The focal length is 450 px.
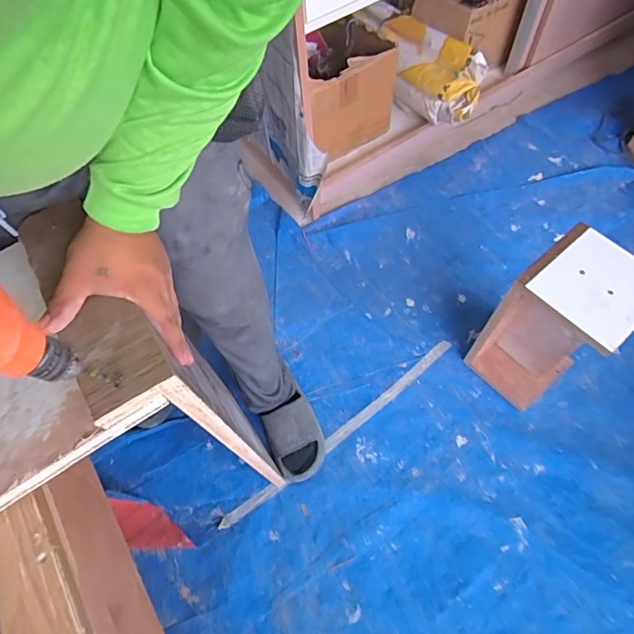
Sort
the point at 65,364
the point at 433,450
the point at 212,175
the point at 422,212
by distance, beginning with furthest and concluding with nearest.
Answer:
the point at 422,212 > the point at 433,450 > the point at 212,175 > the point at 65,364

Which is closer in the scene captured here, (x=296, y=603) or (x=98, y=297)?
(x=98, y=297)

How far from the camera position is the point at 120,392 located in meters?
0.368

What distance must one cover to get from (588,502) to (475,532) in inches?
9.70

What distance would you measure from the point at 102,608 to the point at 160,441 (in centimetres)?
67.8

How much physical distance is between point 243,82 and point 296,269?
91.0 cm

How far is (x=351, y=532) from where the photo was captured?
920 millimetres

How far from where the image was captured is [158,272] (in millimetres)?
418

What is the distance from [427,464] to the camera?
3.202ft

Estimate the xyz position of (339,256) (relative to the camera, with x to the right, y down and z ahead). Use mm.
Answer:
(62, -170, 1258)

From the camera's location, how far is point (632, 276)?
75.0cm

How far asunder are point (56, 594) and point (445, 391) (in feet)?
2.868

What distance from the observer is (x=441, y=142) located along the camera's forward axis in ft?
4.883

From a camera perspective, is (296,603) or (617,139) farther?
(617,139)

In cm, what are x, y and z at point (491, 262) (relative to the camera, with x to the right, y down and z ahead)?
(47.4, -14.9, 123.5)

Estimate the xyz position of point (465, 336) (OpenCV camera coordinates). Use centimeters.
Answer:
(37.1, 4.8, 112.9)

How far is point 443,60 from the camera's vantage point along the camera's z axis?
4.127 ft

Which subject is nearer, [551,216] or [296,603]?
[296,603]

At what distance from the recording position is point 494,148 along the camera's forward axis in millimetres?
1462

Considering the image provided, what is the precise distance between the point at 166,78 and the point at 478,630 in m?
0.995

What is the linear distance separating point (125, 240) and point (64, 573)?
0.287 metres

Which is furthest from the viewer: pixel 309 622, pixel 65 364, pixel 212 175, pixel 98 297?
pixel 309 622

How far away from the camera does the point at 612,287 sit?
0.745 meters
